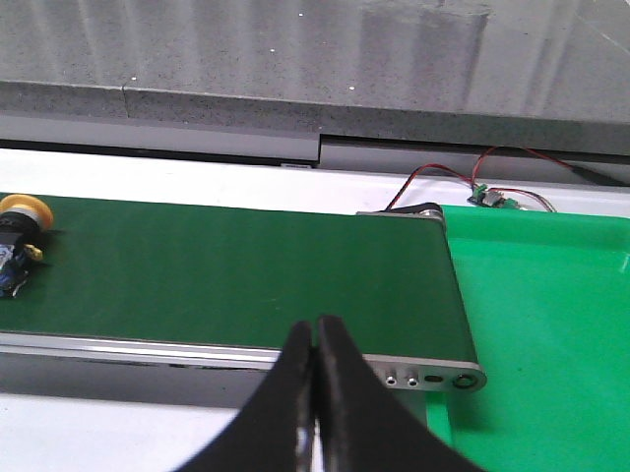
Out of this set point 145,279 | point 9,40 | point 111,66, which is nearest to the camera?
point 145,279

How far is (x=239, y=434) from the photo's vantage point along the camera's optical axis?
6.9 cm

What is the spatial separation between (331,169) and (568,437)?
0.36 m

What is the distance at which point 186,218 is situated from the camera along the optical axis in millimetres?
406

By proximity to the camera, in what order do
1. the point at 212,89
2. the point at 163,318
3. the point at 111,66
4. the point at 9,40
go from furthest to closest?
the point at 9,40, the point at 111,66, the point at 212,89, the point at 163,318

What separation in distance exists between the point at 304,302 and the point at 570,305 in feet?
0.81

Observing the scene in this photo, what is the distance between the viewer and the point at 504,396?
35.6 centimetres

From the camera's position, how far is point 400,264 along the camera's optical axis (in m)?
0.37

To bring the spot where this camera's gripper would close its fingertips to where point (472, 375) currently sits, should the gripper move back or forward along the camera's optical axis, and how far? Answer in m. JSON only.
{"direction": "forward", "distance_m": 0.186}

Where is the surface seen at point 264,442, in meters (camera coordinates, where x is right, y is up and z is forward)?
(-0.007, -0.030, 0.067)

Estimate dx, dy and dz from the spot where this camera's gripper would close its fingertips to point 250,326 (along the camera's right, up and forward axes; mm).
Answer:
(-47, -37, 208)

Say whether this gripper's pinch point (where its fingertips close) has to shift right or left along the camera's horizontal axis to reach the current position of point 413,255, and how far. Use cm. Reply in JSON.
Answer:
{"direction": "right", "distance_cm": 7.4}

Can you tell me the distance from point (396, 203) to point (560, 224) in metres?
0.16

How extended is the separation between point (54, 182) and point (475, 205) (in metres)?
0.47

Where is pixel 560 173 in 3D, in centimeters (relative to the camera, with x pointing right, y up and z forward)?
(28.2, 6.1, 56.6)

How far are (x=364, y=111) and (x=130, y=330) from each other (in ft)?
1.07

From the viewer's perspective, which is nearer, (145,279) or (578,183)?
(145,279)

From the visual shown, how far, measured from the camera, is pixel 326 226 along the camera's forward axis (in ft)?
1.33

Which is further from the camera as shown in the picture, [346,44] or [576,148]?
[346,44]

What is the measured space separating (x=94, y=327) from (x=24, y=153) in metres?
0.36

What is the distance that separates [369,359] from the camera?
1.007 ft

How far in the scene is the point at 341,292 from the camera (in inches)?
13.80

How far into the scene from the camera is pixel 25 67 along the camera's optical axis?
21.76 inches

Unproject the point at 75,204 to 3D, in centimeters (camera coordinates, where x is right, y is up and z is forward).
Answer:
(-20.9, 1.9, 41.6)

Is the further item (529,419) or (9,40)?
(9,40)

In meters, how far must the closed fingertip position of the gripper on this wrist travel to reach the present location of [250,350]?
0.21

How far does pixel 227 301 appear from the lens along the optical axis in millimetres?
341
